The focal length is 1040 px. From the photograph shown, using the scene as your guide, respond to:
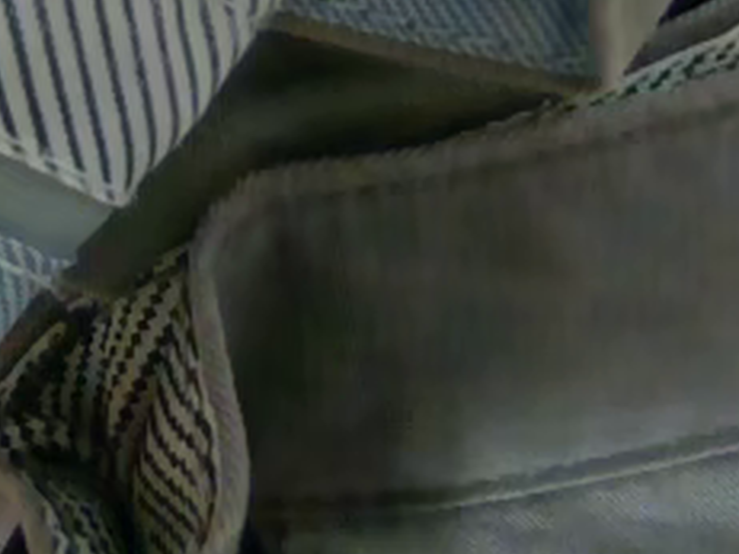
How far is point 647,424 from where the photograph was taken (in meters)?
0.12

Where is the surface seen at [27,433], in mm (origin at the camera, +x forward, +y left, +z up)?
(91, 30, -14)

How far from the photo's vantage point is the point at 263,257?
3.68 inches

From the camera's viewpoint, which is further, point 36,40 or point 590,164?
point 590,164

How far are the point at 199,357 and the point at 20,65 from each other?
38 millimetres

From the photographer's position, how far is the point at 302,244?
0.312 feet

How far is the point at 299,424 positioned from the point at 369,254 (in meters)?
0.02

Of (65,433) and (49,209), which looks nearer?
(49,209)

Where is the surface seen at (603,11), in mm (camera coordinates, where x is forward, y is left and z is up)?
(74, -15, 18)

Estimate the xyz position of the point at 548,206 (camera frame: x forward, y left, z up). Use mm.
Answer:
(105, -16, 7)

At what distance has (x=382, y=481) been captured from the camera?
11.1cm

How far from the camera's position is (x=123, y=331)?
0.291 feet

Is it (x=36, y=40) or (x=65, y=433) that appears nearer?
(x=36, y=40)

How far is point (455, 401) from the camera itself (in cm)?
11.0

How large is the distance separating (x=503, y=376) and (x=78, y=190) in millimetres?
63

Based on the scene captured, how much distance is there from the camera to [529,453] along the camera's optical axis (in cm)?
11.6

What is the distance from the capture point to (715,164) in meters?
0.11

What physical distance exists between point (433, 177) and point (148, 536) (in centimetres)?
4.0

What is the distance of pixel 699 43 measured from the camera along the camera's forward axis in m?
0.10

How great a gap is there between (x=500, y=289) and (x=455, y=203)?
0.037 feet

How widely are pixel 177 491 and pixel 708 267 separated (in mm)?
61
